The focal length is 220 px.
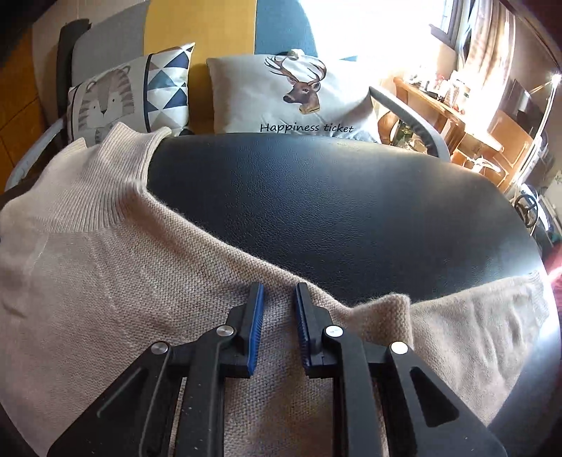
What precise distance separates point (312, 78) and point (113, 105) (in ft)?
1.94

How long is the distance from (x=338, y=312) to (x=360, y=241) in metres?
0.06

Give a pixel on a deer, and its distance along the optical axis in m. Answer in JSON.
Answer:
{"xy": [298, 91], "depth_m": 0.476}

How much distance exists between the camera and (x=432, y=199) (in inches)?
7.61

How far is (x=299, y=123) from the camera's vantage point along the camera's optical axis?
20.39 inches

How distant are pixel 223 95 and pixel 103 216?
1.599 feet

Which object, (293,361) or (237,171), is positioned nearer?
(293,361)

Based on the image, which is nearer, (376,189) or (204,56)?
(376,189)

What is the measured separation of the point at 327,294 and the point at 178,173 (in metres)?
0.16

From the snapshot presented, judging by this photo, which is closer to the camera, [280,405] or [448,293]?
[280,405]

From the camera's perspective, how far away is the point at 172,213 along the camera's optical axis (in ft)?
0.45

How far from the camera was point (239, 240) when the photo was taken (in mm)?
144

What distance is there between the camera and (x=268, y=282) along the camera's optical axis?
4.59 inches

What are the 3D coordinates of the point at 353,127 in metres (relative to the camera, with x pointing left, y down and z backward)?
(-0.223, -0.315, -0.548)

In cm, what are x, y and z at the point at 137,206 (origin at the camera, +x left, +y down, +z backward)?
(10.8, -2.2, -14.1)

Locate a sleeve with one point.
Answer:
(474, 323)

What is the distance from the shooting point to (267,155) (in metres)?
0.20

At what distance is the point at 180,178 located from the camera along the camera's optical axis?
176mm

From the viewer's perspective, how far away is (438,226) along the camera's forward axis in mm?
170
